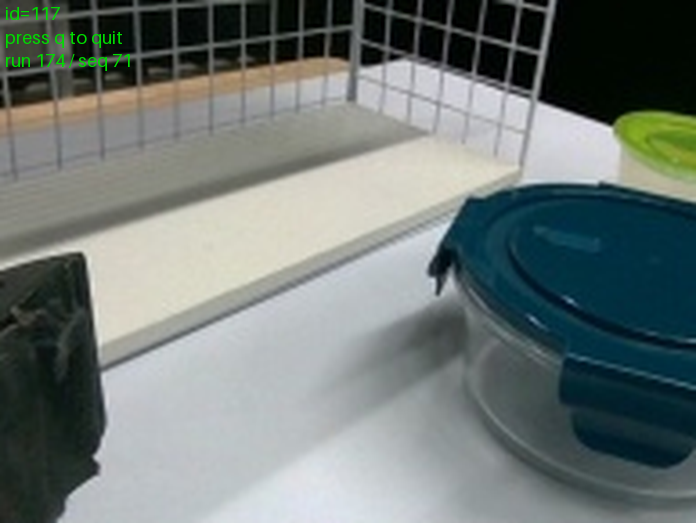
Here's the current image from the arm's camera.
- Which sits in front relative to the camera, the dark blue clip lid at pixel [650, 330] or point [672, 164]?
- The dark blue clip lid at pixel [650, 330].
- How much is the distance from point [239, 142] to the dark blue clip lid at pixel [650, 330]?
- 0.319 m.
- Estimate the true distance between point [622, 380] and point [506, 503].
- 0.069 m.
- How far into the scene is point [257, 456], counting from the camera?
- 0.277 m.
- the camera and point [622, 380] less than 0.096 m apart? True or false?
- False.
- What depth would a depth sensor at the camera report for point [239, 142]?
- 0.495 m.
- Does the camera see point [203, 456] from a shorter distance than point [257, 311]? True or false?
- True.
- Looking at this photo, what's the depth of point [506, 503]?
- 0.265 m.
